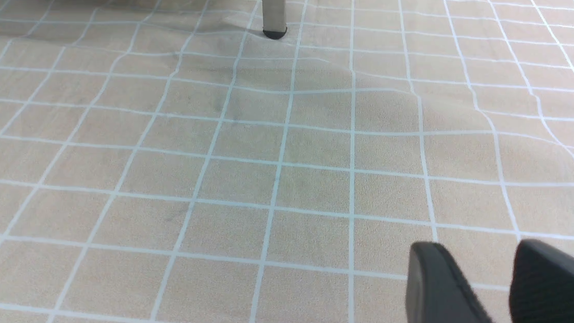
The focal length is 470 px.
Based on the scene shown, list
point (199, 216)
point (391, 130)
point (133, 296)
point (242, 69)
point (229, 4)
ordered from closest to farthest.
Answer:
1. point (133, 296)
2. point (199, 216)
3. point (391, 130)
4. point (242, 69)
5. point (229, 4)

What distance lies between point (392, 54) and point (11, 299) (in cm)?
32.8

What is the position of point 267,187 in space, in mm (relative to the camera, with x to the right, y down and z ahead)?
(-12, 16, 292)

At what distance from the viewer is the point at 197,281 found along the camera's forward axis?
0.244 metres

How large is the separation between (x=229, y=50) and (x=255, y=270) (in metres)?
0.222

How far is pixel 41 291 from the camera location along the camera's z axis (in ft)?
0.784

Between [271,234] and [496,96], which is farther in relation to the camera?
[496,96]

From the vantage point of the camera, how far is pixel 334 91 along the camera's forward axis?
1.192 feet

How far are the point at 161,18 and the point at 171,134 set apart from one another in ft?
0.556

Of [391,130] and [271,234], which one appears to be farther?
[391,130]

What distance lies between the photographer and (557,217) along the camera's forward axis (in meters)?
0.274

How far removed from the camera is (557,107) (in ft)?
1.153

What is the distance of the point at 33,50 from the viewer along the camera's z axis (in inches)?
15.87

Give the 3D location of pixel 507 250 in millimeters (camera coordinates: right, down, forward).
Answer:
(122, 49, 258)

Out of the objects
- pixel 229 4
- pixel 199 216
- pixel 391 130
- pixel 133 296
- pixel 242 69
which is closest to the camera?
pixel 133 296

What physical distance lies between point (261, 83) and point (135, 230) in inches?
6.31

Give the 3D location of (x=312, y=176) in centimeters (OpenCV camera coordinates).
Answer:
(1.7, 1.0, 29.9)

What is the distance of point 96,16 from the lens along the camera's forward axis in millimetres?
448

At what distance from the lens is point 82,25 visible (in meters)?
0.434

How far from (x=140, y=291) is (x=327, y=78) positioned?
0.220m

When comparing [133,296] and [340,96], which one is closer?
[133,296]

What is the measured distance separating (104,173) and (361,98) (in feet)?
0.624

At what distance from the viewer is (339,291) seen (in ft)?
0.790
